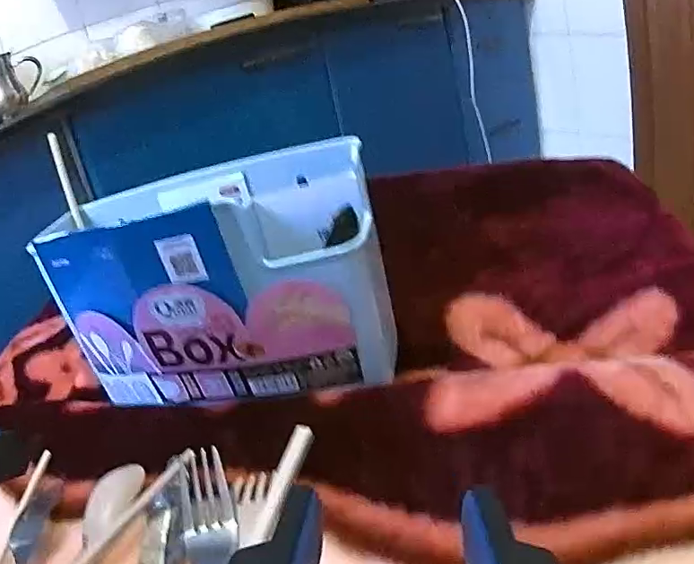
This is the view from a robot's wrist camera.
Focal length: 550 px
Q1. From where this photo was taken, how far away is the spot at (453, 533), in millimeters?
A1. about 186 millimeters

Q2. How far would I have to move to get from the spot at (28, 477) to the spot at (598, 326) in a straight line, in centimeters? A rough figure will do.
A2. about 35 centimeters

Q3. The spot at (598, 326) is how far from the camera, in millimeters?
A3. about 291 millimeters

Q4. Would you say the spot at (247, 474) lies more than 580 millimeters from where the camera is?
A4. no

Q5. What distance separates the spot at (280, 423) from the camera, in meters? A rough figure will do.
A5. about 0.27 meters

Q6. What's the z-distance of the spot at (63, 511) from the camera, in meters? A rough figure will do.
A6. about 0.24 meters

